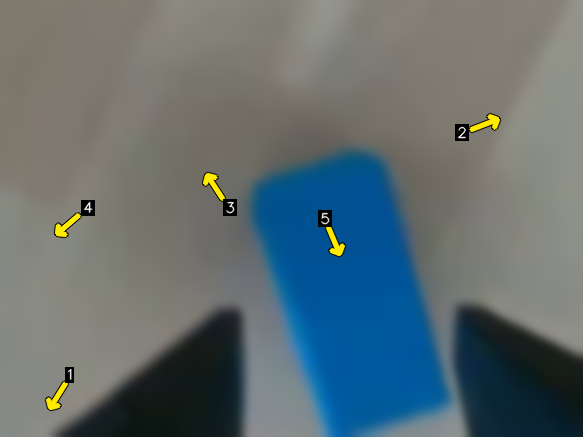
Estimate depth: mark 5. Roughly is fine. 145 mm
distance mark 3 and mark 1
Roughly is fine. 80 mm
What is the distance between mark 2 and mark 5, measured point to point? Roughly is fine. 61 mm
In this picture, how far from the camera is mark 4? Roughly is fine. 172 mm
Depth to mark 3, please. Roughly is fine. 171 mm
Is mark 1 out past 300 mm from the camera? No
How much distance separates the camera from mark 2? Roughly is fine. 172 mm
